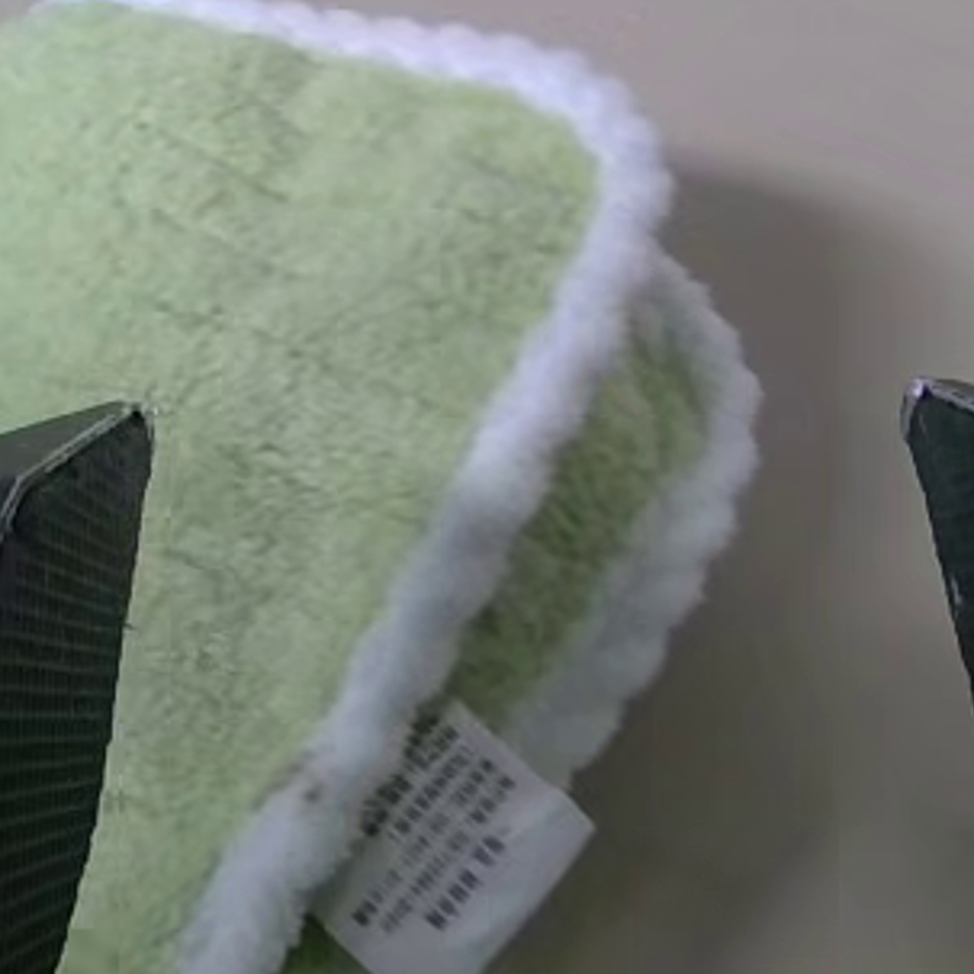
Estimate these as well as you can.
Query: the depth at the towel at (351,242)? Roughly is fine.
Result: Estimated at 153 mm.
Query: is the small white printed label at (474,837) thinner than 56 mm across
Return a boolean.
Result: True
